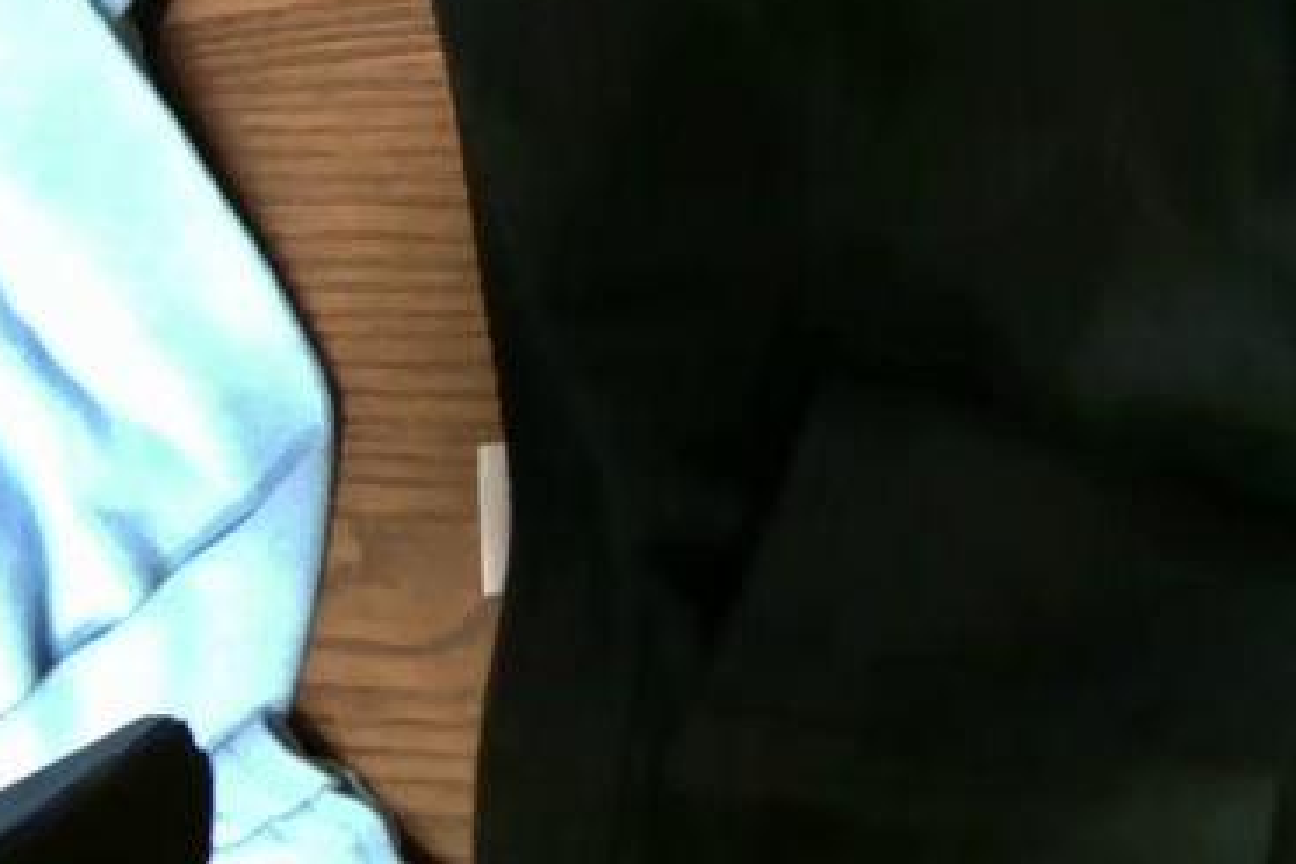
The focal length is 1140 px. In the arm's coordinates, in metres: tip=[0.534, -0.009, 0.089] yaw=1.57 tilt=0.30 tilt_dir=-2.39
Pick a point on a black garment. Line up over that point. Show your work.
Black garment: at (1172, 256)
Going straight down, the gripper lands at: (856, 464)
Gap right in the image: about 0.045 m
Gap up in the image: about 0.034 m
Image right, in the arm's axes = (cos(yaw), sin(yaw)) = (cos(1.57), sin(1.57)) = (0.001, 1.000)
Image up, in the arm's axes = (-sin(yaw), cos(yaw)) = (-1.000, 0.001)
Move = gap right * image right + gap up * image up = 0.045 * (0.001, 1.000) + 0.034 * (-1.000, 0.001) = (-0.034, 0.045) m
New position = tip + move = (0.534, -0.009) + (-0.034, 0.045) = (0.500, 0.036) m
Distance to move = sqrt((-0.034)^2 + 0.045^2) = 0.056 m
Lined up already (within 0.02 m)? 0.056 >= 0.02, so no
